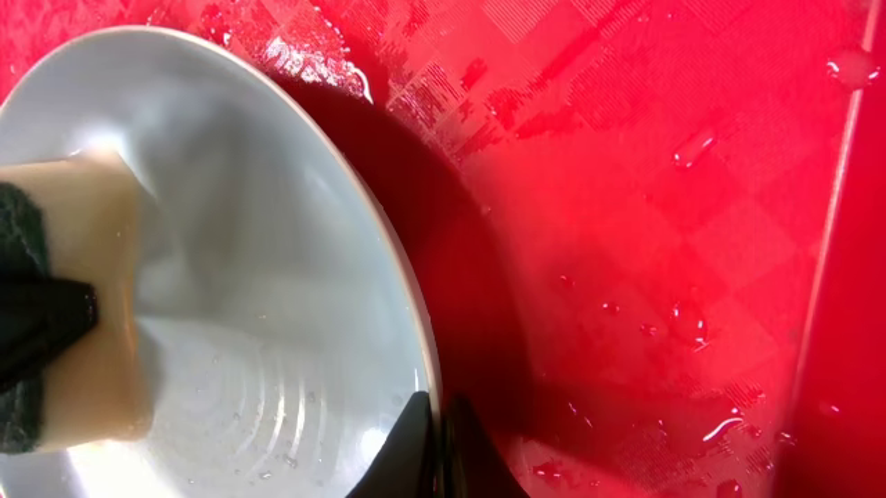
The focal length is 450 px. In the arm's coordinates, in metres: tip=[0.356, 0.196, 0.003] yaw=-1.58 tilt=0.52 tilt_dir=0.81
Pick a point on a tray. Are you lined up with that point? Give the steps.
Tray: pixel (637, 208)
Going straight down, the gripper lands at: (452, 396)
Offset right in the picture ≈ 0.038 m
Offset up in the picture ≈ 0.042 m
Picture right, in the arm's axes = (cos(yaw), sin(yaw)) = (cos(-1.58), sin(-1.58)) = (-0.009, -1.000)
Picture up, in the arm's axes = (-sin(yaw), cos(yaw)) = (1.000, -0.009)
Move = offset right × picture right + offset up × picture up = 0.038 × (-0.009, -1.000) + 0.042 × (1.000, -0.009) = (0.042, -0.038) m
Target = tip + move = (0.356, 0.196) + (0.042, -0.038) = (0.398, 0.158) m
Distance to move = √(0.042² + (-0.038)²) = 0.057 m
Lined up (within 0.02 m)? 0.057 ≥ 0.02, so no
